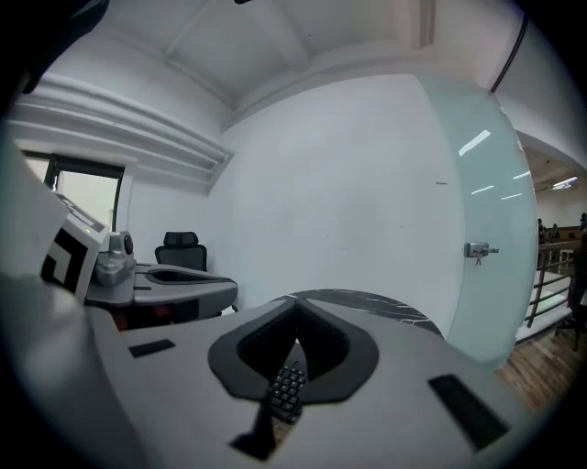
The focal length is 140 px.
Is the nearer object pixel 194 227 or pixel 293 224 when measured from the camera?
pixel 293 224

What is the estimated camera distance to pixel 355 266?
83.9cm

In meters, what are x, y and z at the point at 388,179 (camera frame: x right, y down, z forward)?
(0.585, -0.334, 0.753)

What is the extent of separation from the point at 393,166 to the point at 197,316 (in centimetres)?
107.8

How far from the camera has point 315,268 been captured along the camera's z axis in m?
0.967

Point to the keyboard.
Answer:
[287,389]

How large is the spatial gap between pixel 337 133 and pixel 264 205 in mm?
847

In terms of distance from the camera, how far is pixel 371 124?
0.782 meters

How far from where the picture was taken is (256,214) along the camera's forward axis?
124.4 centimetres

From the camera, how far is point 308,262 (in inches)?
39.15

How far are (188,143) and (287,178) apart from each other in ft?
4.012

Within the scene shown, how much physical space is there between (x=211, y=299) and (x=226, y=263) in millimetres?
1548

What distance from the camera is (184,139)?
3.516 feet

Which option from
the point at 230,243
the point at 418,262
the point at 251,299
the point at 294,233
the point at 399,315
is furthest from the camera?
the point at 230,243

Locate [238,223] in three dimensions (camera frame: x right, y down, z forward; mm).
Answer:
(-584, -99, 1357)

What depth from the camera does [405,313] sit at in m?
0.494

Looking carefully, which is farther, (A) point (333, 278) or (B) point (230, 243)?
(B) point (230, 243)

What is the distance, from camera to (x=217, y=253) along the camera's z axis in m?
1.533
